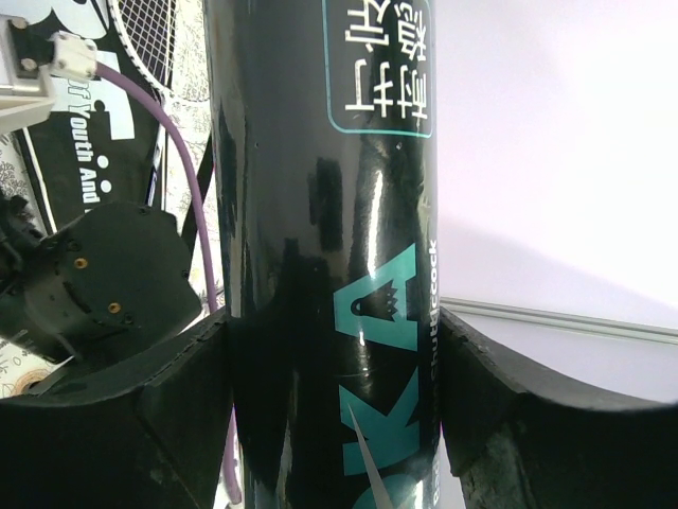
<question>Is the surface at [447, 297] located more distant from the camera compared to the surface at [488, 250]? True or false?</question>
<answer>True</answer>
<question>Depth-wise, how much farther is the surface at [196, 173] than the surface at [268, 70]? Measure in inches. Number only.</question>
<answer>17.9</answer>
<question>So how much further back is the surface at [42, 211] than the surface at [264, 408], then? Measure in inches. Number only.</question>
<answer>10.1</answer>
